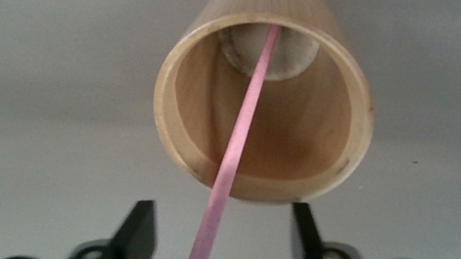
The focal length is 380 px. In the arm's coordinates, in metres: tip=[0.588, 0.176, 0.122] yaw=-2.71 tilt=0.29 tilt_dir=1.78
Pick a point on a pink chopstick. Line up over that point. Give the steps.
Pink chopstick: at (227, 180)
Where the gripper would land: (244, 97)
Gap right in the picture ≈ 0.002 m
Gap up in the picture ≈ 0.024 m, ignoring height (the point only appears below the landing spot because of the viewpoint)
Picture right, in the arm's axes = (cos(yaw), sin(yaw)) = (cos(-2.71), sin(-2.71)) = (-0.908, -0.418)
Picture up, in the arm's axes = (-sin(yaw), cos(yaw)) = (0.418, -0.908)
Move = gap right × picture right + gap up × picture up = 0.002 × (-0.908, -0.418) + 0.024 × (0.418, -0.908) = (0.008, -0.023) m
Target = tip + move = (0.588, 0.176) + (0.008, -0.023) = (0.596, 0.153) m
Distance to move = √(0.008² + (-0.023)²) = 0.024 m
Already lined up (within 0.02 m)? 0.024 ≥ 0.02, so no
